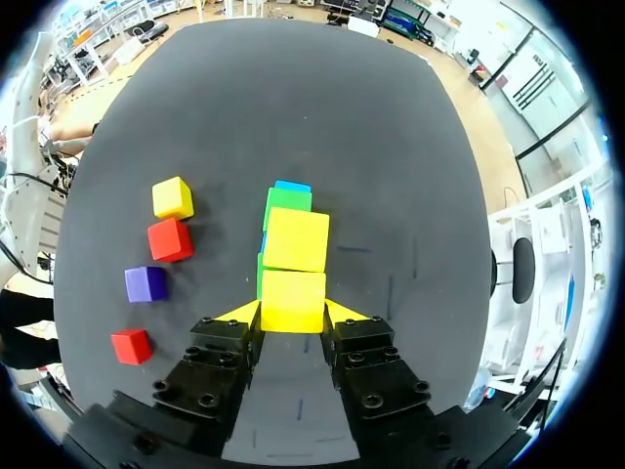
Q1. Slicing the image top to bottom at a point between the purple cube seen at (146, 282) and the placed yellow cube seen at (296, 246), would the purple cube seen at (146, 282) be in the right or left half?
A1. Left.

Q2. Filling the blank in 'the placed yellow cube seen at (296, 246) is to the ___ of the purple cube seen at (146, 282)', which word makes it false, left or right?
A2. Left.

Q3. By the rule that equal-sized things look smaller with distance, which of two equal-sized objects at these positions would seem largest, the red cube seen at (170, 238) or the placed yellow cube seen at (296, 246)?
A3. The placed yellow cube.

